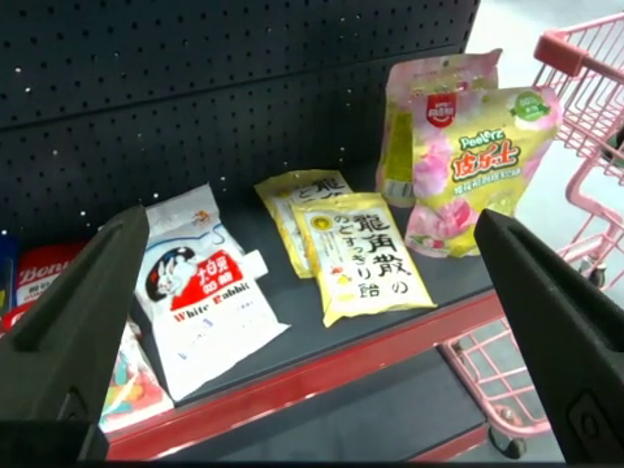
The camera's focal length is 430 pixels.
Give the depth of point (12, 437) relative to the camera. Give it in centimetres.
5.8 cm
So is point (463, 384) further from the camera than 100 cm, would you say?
no
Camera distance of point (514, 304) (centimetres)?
11.4 cm
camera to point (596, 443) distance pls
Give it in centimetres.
8.4 cm
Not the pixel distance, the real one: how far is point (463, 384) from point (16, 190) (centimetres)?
82.2 cm
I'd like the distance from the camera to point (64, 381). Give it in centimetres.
7.4 cm
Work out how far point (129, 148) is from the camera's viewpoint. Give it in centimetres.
51.6 cm
